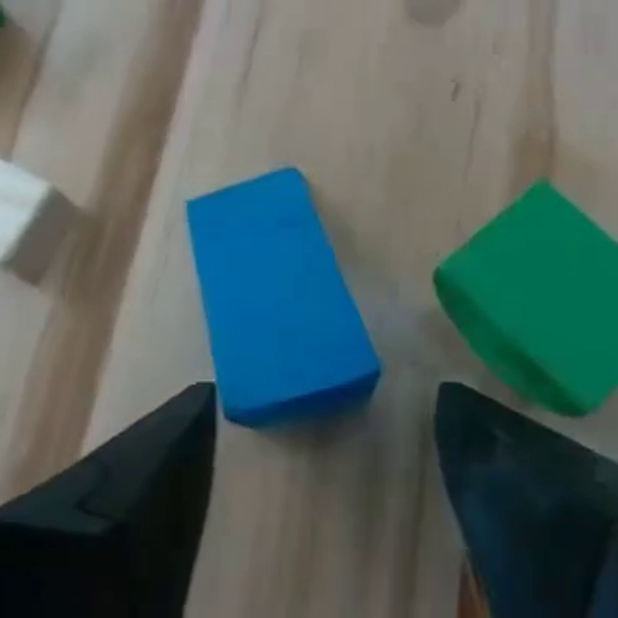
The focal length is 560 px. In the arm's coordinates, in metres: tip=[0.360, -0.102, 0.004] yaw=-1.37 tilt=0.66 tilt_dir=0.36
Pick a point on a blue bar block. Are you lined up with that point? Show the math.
Blue bar block: pixel (278, 318)
Going straight down, the gripper lands at: (333, 410)
Error right in the picture ≈ -0.010 m
Error up in the picture ≈ 0.018 m
Picture right, in the arm's axes = (cos(yaw), sin(yaw)) = (cos(-1.37), sin(-1.37)) = (0.199, -0.980)
Picture up, in the arm's axes = (-sin(yaw), cos(yaw)) = (0.980, 0.199)
Move = error right × picture right + error up × picture up = -0.010 × (0.199, -0.980) + 0.018 × (0.980, 0.199) = (0.016, 0.013) m
Target = tip + move = (0.360, -0.102) + (0.016, 0.013) = (0.376, -0.089) m
Length of the move = √(0.016² + 0.013²) = 0.021 m
Lined up (within 0.02 m)? 0.021 ≥ 0.02, so no
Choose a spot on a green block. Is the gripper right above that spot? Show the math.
Green block: pixel (560, 318)
Going straight down, the gripper lands at: (333, 410)
Error right in the picture ≈ 0.044 m
Error up in the picture ≈ 0.016 m
Picture right, in the arm's axes = (cos(yaw), sin(yaw)) = (cos(-1.37), sin(-1.37)) = (0.199, -0.980)
Picture up, in the arm's axes = (-sin(yaw), cos(yaw)) = (0.980, 0.199)
Move = error right × picture right + error up × picture up = 0.044 × (0.199, -0.980) + 0.016 × (0.980, 0.199) = (0.024, -0.040) m
Target = tip + move = (0.360, -0.102) + (0.024, -0.040) = (0.384, -0.142) m
Length of the move = √(0.024² + (-0.040)²) = 0.047 m
Lined up (within 0.02 m)? 0.047 ≥ 0.02, so no
